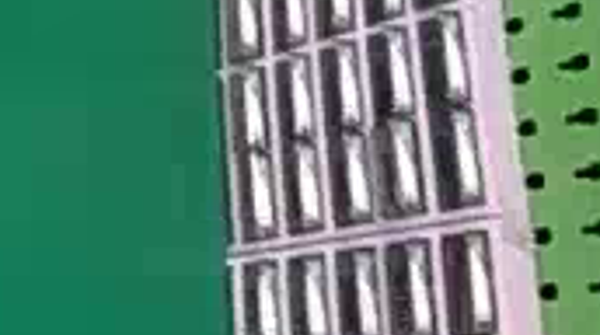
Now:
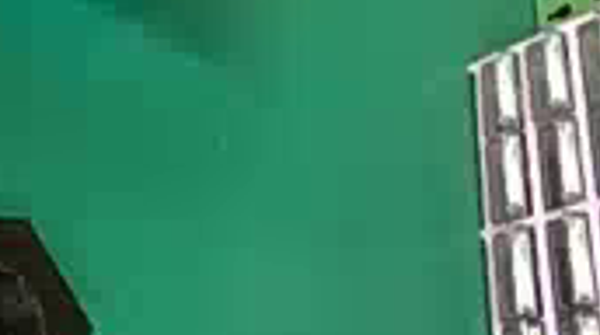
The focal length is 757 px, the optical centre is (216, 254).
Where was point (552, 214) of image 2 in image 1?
[279, 55]
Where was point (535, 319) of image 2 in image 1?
[263, 150]
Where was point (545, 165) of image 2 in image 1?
[275, 10]
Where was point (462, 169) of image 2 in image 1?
[202, 12]
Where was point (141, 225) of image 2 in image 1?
out of view
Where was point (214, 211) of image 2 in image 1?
out of view
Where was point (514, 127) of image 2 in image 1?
out of view
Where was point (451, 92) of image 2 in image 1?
out of view
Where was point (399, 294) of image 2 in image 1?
[141, 125]
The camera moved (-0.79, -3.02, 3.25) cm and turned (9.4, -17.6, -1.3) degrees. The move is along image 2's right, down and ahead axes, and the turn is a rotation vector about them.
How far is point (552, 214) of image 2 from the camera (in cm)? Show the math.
Match in image 1: (279, 55)
Lens distortion: small
Corrected for the turn = (279, 55) rotated by (-9.4, 17.6, 1.3) degrees = (525, 179)
Shift in y = 179 - 214 = -35 px
Pixels from centre = 179 - 254 = -75 px
Depth = (focal length × move down - pixels from centre × move ahead) / shift = (757 × (-3.02) - (-75) × 3.25) / (-35) = (-2286.14 - (-243.75)) / (-35) = -2042.39 / (-35) = 58.4 cm
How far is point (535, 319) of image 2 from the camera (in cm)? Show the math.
Match in image 1: (263, 150)
Lens distortion: small
Corrected for the turn = (263, 150) rotated by (-9.4, 17.6, 1.3) degrees = (509, 277)
Shift in y = 277 - 319 = -42 px
Pixels from centre = 277 - 254 = 23 px
Depth = (focal length × move down - pixels from centre × move ahead) / shift = (757 × (-3.02) - 23 × 3.25) / (-42) = (-2286.14 - 74.75) / (-42) = -2360.89 / (-42) = 56.2 cm
